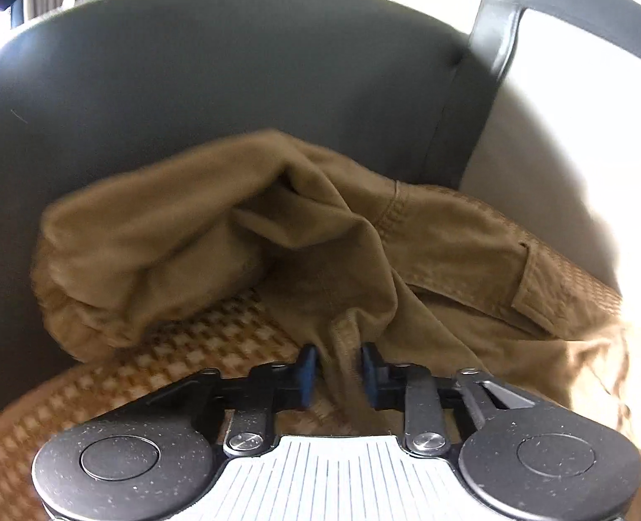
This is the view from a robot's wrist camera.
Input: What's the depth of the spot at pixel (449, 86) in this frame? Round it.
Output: The spot at pixel (449, 86) sits about 37 cm away.
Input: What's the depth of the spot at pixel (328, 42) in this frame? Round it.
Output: The spot at pixel (328, 42) sits about 24 cm away.
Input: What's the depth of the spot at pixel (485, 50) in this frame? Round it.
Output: The spot at pixel (485, 50) sits about 32 cm away.
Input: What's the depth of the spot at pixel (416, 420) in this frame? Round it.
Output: The spot at pixel (416, 420) sits about 6 cm away.
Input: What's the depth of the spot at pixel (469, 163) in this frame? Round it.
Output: The spot at pixel (469, 163) sits about 40 cm away.
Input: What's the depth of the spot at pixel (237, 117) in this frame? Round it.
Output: The spot at pixel (237, 117) sits about 21 cm away.
